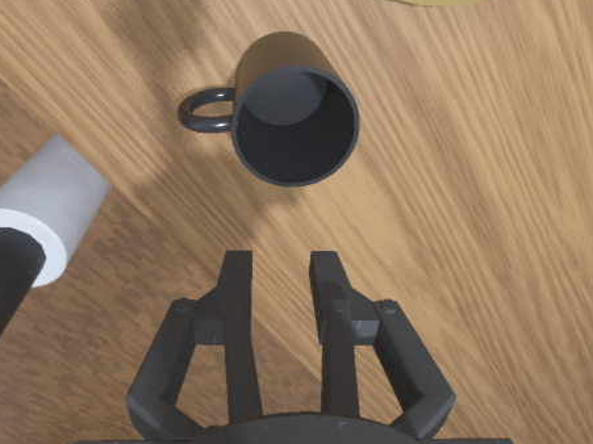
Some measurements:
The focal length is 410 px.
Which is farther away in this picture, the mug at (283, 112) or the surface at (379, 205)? The surface at (379, 205).
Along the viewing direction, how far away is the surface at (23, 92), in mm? Roughly 292 millimeters.
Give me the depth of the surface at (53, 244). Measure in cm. Roughly 34.9 centimeters.
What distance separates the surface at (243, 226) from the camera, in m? Roughly 0.383 meters.
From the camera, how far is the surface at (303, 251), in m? Roughly 0.407 meters.
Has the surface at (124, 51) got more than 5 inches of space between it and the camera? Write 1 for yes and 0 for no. 1
